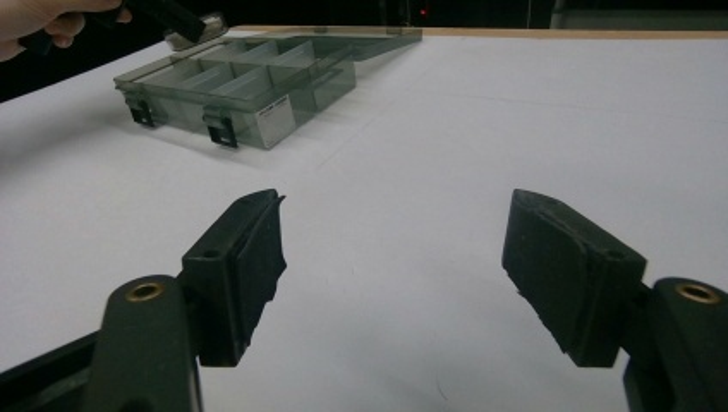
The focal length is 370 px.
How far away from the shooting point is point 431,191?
218 mm

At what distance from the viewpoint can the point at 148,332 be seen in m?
0.057

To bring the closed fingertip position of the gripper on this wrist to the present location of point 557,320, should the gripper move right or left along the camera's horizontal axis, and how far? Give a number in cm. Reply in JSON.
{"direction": "right", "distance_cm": 3.4}

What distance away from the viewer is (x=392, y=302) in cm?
16.3

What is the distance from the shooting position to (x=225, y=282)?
0.068 metres

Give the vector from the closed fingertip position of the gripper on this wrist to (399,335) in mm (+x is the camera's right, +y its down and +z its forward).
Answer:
(6, 46, 38)

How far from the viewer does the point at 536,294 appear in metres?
0.088

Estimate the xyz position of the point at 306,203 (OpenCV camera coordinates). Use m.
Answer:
(-0.034, -0.001, 0.226)

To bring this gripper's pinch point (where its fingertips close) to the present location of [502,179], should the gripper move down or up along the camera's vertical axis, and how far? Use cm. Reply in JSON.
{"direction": "up", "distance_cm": 2.2}

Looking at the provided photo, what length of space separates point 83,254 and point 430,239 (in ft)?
0.662

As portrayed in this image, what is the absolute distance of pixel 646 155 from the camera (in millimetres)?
216

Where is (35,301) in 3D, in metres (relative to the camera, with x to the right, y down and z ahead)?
(-0.172, 0.050, 0.194)

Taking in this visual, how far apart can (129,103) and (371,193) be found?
26.5 centimetres

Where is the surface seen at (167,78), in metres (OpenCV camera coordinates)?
(-0.183, -0.119, 0.347)

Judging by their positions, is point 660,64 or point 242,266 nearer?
point 242,266

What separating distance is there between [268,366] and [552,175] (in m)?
0.179

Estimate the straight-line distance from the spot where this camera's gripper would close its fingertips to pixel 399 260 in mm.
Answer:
72

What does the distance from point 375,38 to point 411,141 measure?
24.1cm

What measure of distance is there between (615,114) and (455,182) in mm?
134

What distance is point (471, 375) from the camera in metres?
0.134

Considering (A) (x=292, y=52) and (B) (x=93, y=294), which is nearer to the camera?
(B) (x=93, y=294)

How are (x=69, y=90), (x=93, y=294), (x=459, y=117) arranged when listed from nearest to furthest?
(x=93, y=294)
(x=459, y=117)
(x=69, y=90)

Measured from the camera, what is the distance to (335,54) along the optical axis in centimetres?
31.4

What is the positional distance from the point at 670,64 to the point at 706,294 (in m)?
0.334

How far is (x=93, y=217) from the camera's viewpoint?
9.77 inches

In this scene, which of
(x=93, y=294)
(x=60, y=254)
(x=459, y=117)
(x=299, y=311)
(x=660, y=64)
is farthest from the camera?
(x=660, y=64)

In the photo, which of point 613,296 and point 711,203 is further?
point 711,203
